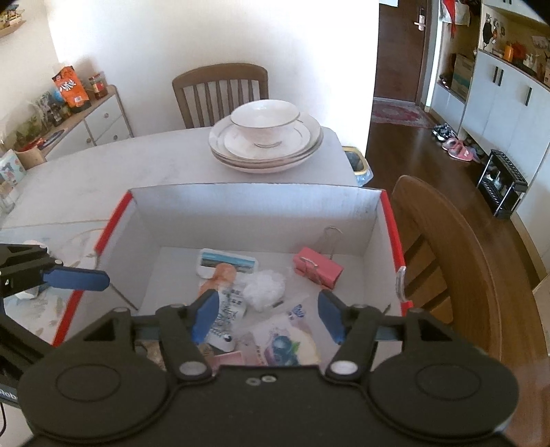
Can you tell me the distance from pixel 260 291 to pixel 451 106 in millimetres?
2708

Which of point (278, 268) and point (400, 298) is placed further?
point (278, 268)

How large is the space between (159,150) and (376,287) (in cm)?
52.2

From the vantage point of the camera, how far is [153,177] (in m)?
0.458

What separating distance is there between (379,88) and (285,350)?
2960 mm

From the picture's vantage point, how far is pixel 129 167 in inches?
19.54

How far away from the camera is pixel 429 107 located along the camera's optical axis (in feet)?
7.241

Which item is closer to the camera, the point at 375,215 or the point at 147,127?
the point at 375,215

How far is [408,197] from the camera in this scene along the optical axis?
0.385 m

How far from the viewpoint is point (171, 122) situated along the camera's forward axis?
1199 millimetres

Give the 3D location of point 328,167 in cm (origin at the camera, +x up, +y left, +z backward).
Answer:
(11.8, -10.4, -43.1)

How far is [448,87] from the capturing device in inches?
69.83

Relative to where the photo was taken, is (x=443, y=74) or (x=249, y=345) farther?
(x=443, y=74)

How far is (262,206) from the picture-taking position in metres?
0.264

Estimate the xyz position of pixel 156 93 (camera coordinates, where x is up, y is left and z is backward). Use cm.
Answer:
(71.7, 57.4, -106.4)

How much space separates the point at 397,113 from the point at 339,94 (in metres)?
1.591

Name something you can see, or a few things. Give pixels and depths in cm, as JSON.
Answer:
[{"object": "pale table", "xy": [102, 179], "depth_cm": 48.5}, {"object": "pink binder clip", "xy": [317, 266], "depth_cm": 26.8}, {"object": "wooden chair", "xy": [220, 92], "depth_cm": 104.7}, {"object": "white cardboard box", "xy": [254, 206], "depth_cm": 26.5}, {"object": "white crumpled wad", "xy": [266, 285], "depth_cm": 26.5}, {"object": "bowl", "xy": [262, 122], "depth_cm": 40.0}]

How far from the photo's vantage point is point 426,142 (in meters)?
1.855
